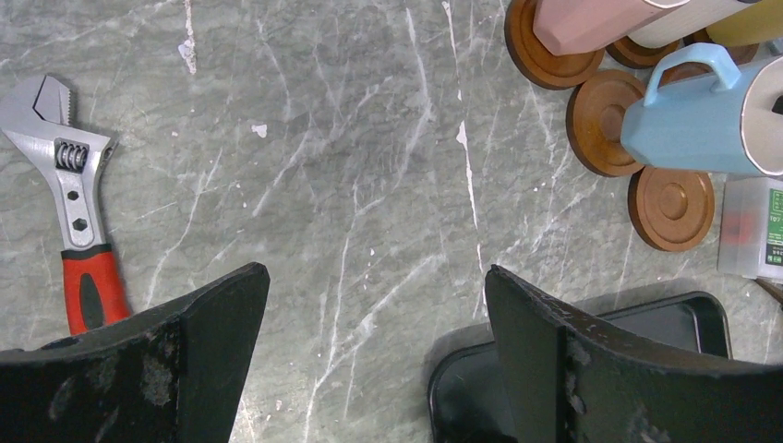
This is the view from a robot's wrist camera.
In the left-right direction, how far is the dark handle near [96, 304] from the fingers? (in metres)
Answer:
Looks like 0.199 m to the left.
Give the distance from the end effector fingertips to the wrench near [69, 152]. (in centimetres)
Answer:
26.0 cm.
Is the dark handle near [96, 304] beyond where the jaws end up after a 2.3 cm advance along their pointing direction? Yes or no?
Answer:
yes
